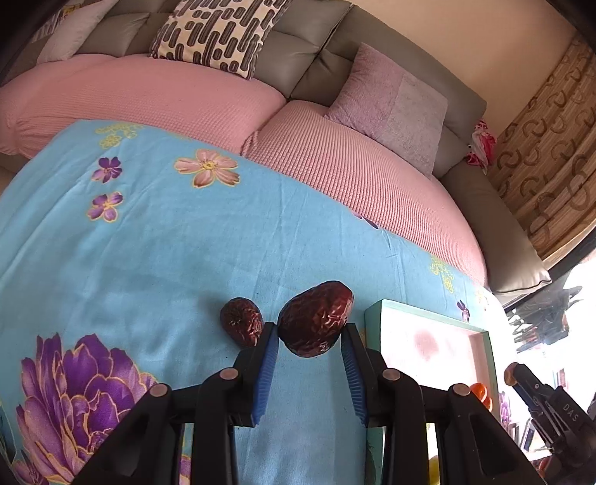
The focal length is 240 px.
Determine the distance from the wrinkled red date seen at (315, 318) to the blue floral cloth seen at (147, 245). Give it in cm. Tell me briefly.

About 17.3cm.

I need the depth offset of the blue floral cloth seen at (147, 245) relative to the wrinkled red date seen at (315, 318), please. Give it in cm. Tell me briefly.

About 8.0cm.

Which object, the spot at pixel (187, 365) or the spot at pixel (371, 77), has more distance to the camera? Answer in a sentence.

The spot at pixel (371, 77) sits farther back.

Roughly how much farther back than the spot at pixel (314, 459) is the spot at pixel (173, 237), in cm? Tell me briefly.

Around 7.4cm deeper.

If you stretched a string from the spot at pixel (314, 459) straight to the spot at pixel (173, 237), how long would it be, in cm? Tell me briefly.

Roughly 23.8cm in a straight line.

